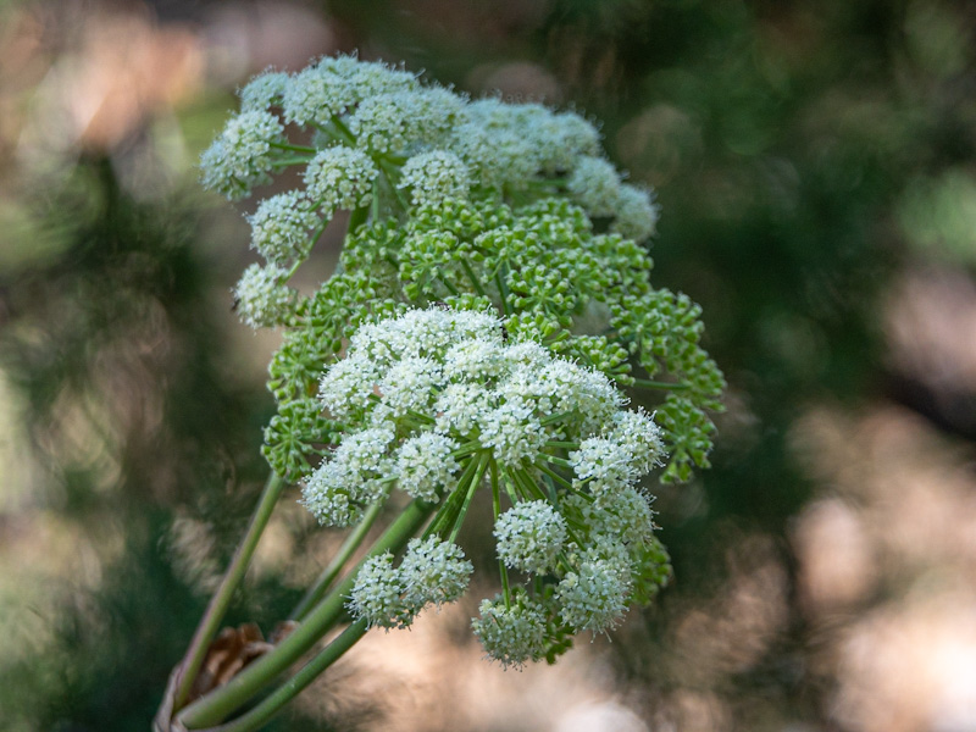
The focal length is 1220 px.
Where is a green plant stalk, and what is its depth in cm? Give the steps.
Pixel: (227, 589)
Edges: (173, 706), (278, 477)
Apparent size = √((278 − 173)² + (706 − 477)²) = 252 px
Real size ≈ 4.3 cm
Distance = focal length × real size / apparent size = 1220 × 4.3 / 252 = 20.8 cm
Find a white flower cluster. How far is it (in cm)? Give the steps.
Pixel: (401, 151)
Edges: (208, 148), (650, 195)
Apparent size = √((650 − 208)² + (195 − 148)²) = 444 px
Real size ≈ 7.5 cm
Distance = focal length × real size / apparent size = 1220 × 7.5 / 444 = 20.6 cm
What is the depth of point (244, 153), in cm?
20.1
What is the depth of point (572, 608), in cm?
17.2
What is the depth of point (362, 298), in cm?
18.9
